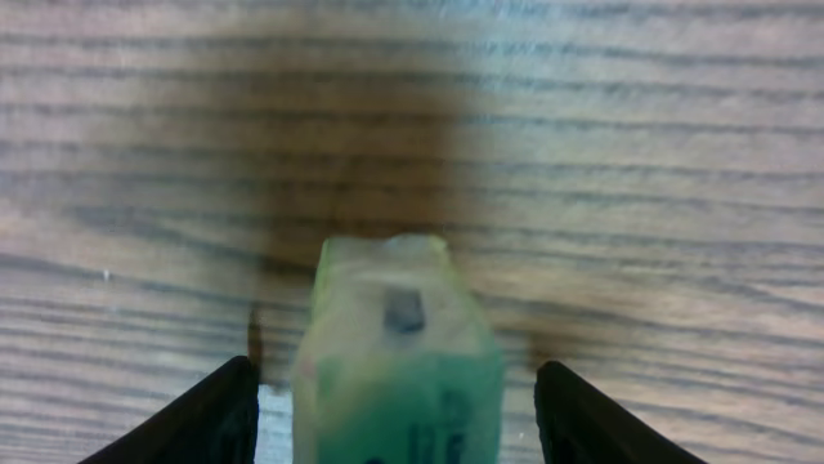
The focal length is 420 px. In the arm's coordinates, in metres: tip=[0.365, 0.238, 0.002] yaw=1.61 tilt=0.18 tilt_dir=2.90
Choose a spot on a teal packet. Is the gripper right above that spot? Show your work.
Teal packet: pixel (399, 367)
Going straight down, the gripper lands at: (407, 383)
Offset right in the image: about -0.001 m
Offset up in the image: about 0.015 m
Image right, in the arm's axes = (cos(yaw), sin(yaw)) = (cos(1.61), sin(1.61)) = (-0.039, 0.999)
Image up, in the arm's axes = (-sin(yaw), cos(yaw)) = (-0.999, -0.039)
Move = offset right * image right + offset up * image up = -0.001 * (-0.039, 0.999) + 0.015 * (-0.999, -0.039) = (-0.015, -0.002) m
Target = tip + move = (0.365, 0.238) + (-0.015, -0.002) = (0.350, 0.236) m
Length of the move = sqrt((-0.015)^2 + (-0.002)^2) = 0.015 m
Lined up (within 0.02 m)? 0.015 < 0.02, so yes
